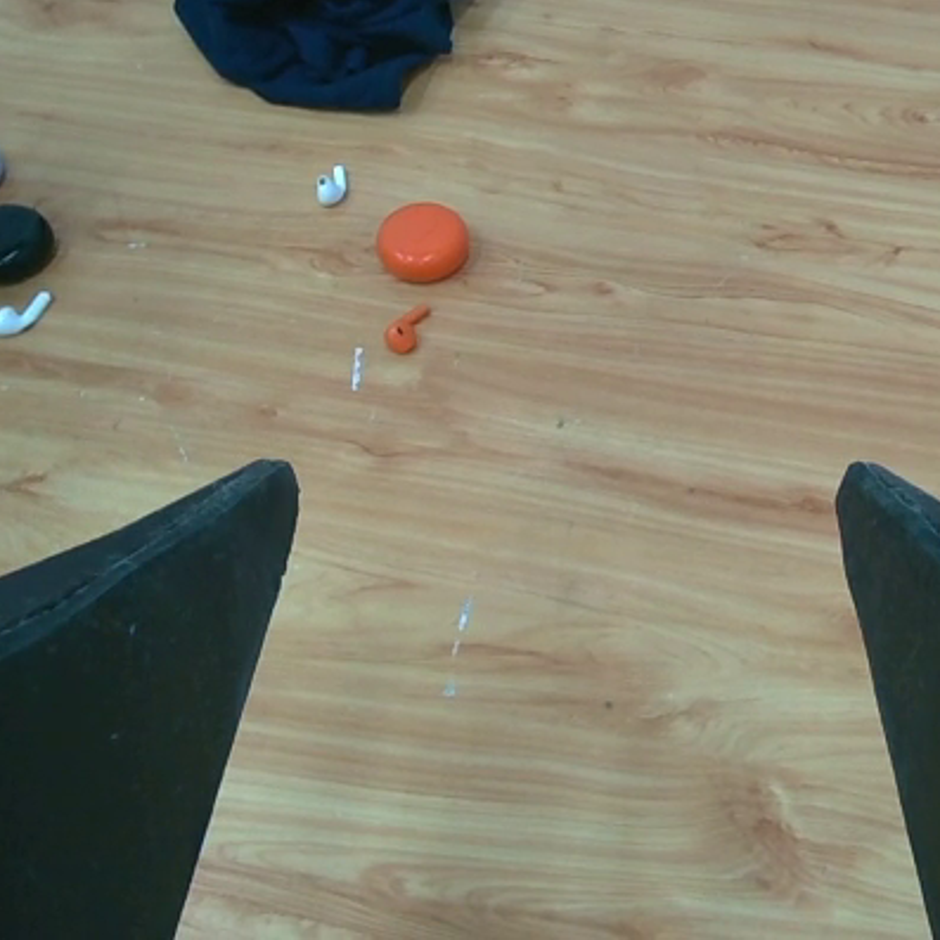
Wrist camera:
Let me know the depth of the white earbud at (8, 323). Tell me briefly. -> Roughly 46.4 cm.
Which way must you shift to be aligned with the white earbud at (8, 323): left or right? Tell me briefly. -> left
